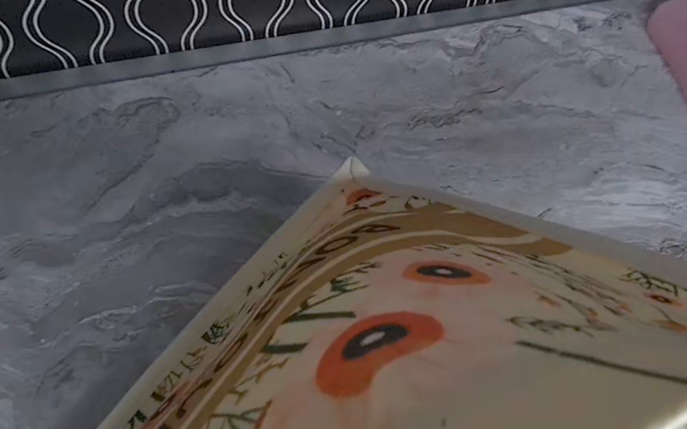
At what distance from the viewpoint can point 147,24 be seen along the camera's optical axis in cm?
55.3

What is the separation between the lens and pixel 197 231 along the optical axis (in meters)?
0.484

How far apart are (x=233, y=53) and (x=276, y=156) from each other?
11.3 cm

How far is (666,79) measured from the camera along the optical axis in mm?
607

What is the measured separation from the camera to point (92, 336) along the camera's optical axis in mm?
439

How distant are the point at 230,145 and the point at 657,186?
40.0 centimetres

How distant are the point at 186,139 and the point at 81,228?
110 mm

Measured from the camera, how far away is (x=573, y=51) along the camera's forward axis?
61.2 cm

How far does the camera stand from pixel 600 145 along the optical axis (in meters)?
0.562

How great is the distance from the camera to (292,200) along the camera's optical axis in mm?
503

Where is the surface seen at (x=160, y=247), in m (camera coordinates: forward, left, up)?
(0.475, 0.144, -0.026)

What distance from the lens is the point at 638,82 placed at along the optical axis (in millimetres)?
602

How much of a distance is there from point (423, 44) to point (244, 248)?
270 mm

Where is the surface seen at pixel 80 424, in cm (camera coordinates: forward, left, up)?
(41.0, 18.2, -13.9)

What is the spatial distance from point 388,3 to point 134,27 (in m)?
0.243

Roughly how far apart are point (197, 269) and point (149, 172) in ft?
0.303

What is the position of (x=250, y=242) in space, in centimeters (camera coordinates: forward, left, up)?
(48.3, 7.4, -2.3)

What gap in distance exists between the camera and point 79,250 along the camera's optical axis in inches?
18.43
